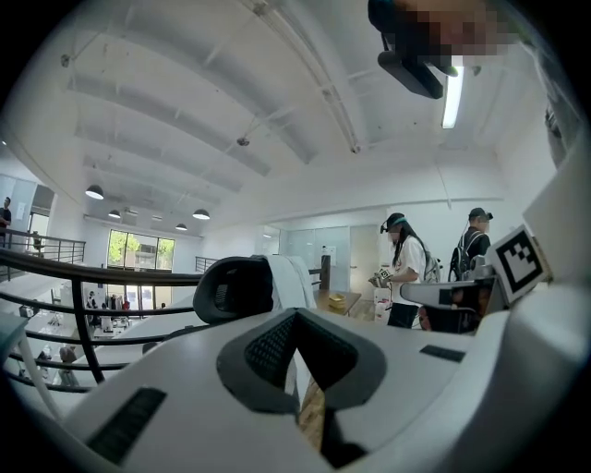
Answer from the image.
the point at column 292, row 283 ↔ the black chair at column 226, row 288 distance (feet) = 0.5
the point at column 317, row 196 ↔ the point at column 272, row 218 distance (feet) = 4.6
the point at column 230, row 172 ↔ the point at column 219, row 126 distance (feet) = 5.8
the point at column 234, row 224 ↔ the point at column 349, row 227 distance (feet) = 13.6
distance camera to the black chair at column 226, row 288 (feet) = 1.0
depth to the point at column 317, row 196 (feet) = 10.3
the point at column 219, row 126 camera range (feet) = 7.3
